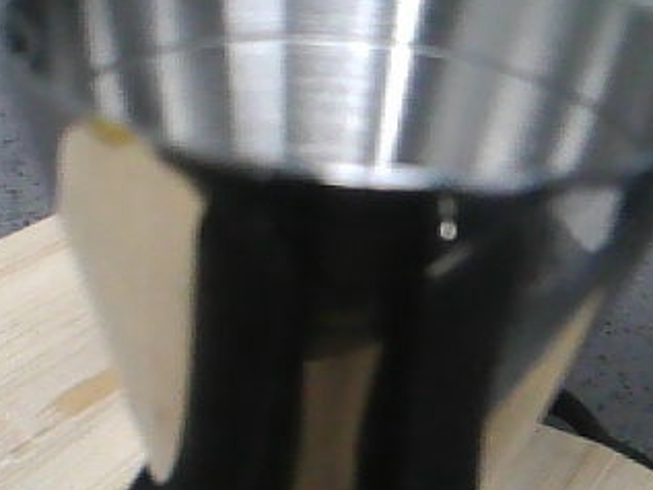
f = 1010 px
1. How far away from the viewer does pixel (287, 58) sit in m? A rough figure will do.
0.09 m
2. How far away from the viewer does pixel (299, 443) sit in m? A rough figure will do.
0.06 m
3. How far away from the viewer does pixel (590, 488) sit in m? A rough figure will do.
0.25 m
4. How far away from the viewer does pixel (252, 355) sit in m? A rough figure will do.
0.05 m
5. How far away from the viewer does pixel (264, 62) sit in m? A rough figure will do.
0.09 m
